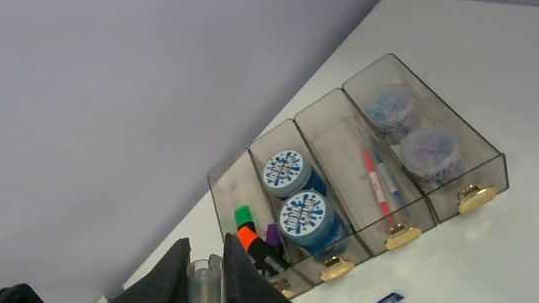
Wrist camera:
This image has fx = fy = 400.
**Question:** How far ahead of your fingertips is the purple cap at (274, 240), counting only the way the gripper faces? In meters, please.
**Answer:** Approximately 0.208 meters

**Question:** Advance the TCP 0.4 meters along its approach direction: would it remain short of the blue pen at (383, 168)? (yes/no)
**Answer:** No

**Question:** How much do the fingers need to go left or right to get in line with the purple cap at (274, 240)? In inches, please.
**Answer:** 3.0 inches to the right

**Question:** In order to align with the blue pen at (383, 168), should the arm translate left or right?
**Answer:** Right

